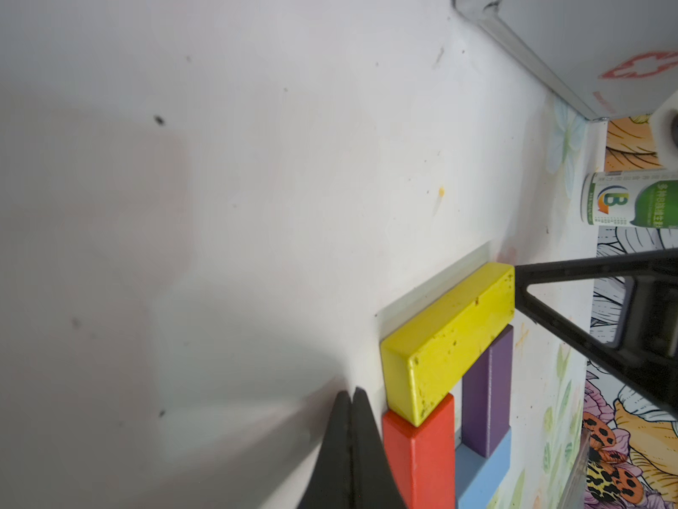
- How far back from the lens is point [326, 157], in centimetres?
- about 8.5 centimetres
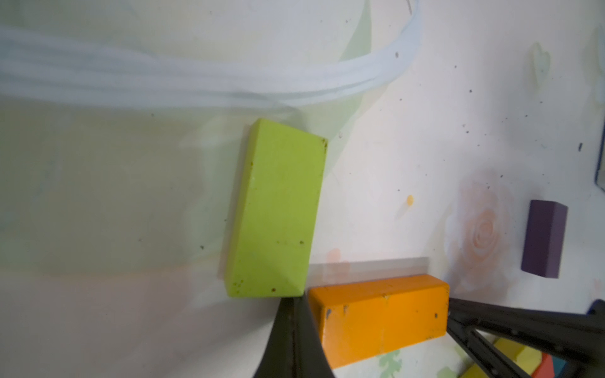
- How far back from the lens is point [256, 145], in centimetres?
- about 7.8 centimetres
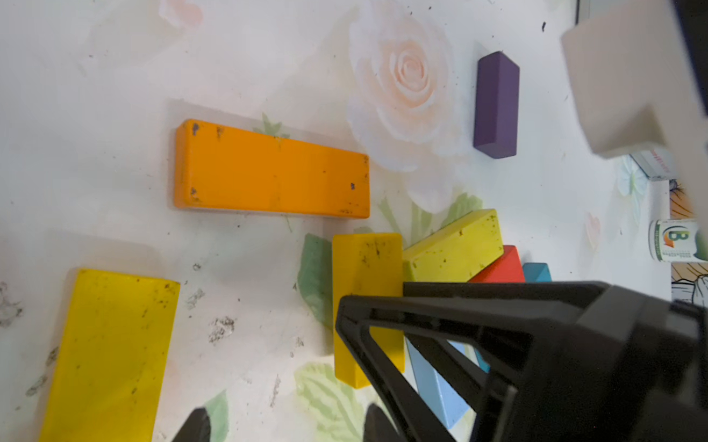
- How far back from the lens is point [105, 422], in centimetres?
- about 9.3 centimetres
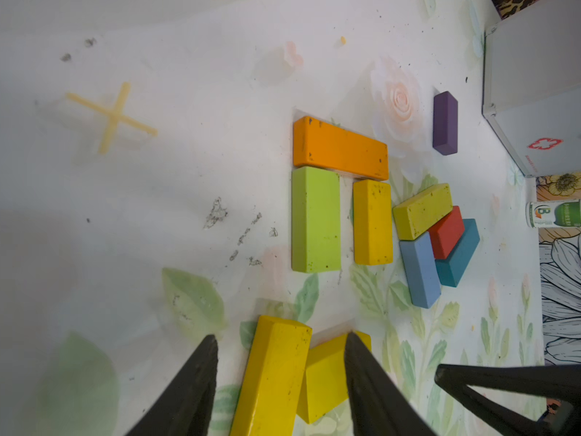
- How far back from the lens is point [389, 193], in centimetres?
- about 19.7 centimetres
